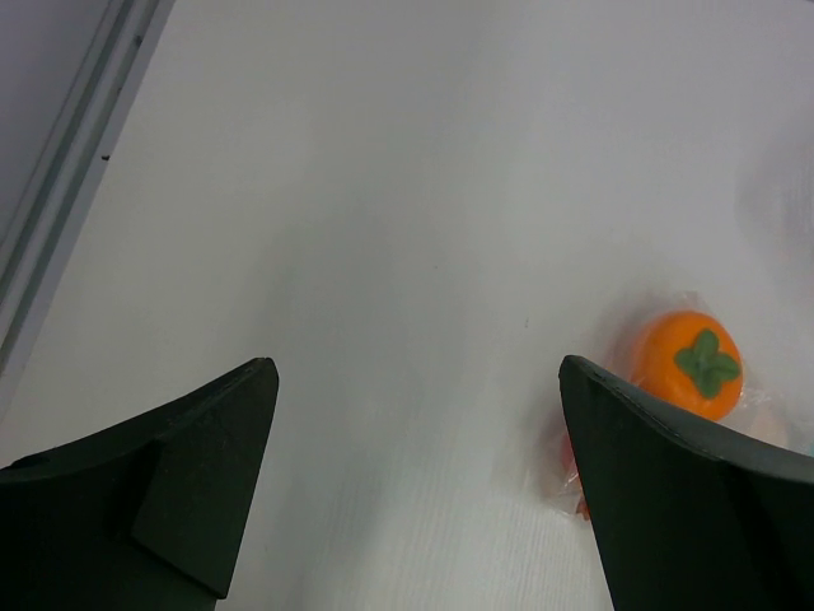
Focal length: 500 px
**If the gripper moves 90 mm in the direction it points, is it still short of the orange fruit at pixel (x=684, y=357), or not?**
Yes

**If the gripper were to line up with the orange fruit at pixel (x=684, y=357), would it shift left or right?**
right

